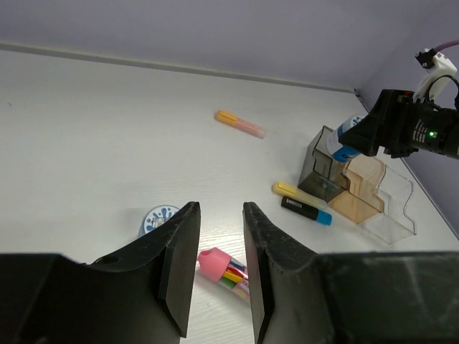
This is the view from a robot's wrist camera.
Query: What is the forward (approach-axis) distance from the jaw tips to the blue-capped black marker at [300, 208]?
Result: The blue-capped black marker at [300, 208] is 21 centimeters ahead.
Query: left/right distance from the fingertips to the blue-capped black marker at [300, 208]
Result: 14 centimeters right to line up with the blue-capped black marker at [300, 208].
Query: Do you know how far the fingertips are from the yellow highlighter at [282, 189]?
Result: About 41 centimeters straight-line.
